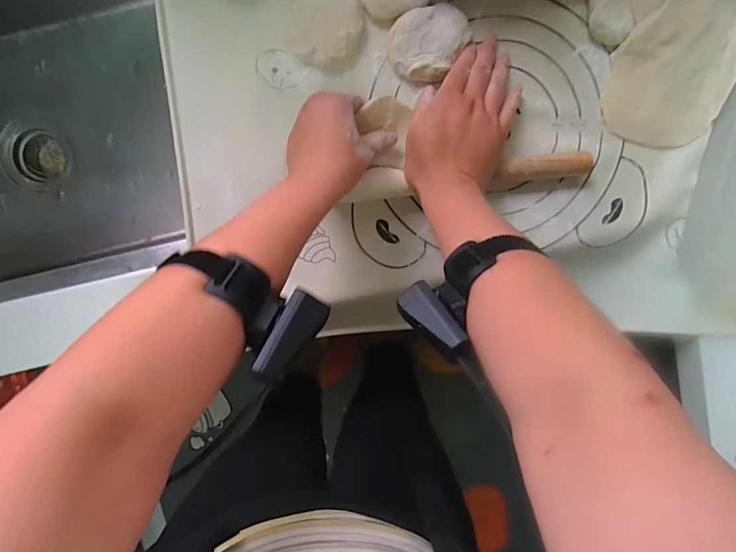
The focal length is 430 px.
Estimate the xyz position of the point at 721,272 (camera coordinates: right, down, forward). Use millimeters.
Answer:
(402, -4, 507)

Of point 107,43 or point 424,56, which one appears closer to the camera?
point 424,56

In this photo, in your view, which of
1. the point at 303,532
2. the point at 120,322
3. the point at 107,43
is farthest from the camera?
the point at 107,43

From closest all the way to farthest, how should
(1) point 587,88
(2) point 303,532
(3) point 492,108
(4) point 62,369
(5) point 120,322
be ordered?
(4) point 62,369, (5) point 120,322, (2) point 303,532, (3) point 492,108, (1) point 587,88

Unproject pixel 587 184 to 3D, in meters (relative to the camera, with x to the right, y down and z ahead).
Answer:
(0.248, -0.104, 0.499)

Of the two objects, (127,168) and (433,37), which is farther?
(127,168)

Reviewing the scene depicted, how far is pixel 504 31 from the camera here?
470 millimetres

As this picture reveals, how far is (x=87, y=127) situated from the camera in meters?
0.633

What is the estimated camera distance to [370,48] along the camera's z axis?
462mm

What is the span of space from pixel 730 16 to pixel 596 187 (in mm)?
212

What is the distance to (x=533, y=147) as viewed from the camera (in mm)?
488

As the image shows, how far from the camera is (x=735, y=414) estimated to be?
0.542 metres

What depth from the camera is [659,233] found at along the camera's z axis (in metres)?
0.528

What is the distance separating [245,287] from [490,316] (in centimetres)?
17.4

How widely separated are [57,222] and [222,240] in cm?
51.1

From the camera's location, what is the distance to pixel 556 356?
26.5 cm

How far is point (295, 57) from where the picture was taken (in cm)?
45.6

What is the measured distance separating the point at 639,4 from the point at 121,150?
68.4 cm

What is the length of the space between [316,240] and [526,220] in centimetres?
23.8

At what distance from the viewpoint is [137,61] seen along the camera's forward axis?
622mm

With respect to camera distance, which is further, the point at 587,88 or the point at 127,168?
the point at 127,168

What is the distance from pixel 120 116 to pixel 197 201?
11.37 inches

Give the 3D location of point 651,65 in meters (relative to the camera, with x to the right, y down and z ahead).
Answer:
(0.300, -0.223, 0.470)
